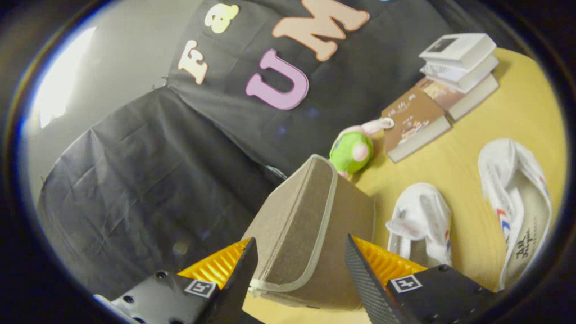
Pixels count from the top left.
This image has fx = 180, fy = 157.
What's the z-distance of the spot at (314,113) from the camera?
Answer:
The camera is 91.6 centimetres from the spot at (314,113).
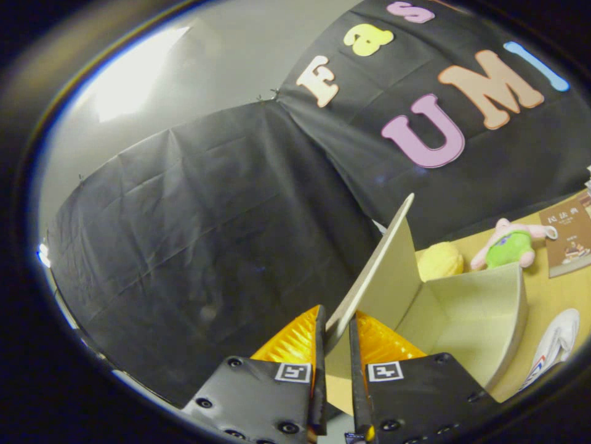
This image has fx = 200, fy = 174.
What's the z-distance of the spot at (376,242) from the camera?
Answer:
The camera is 100.5 centimetres from the spot at (376,242).
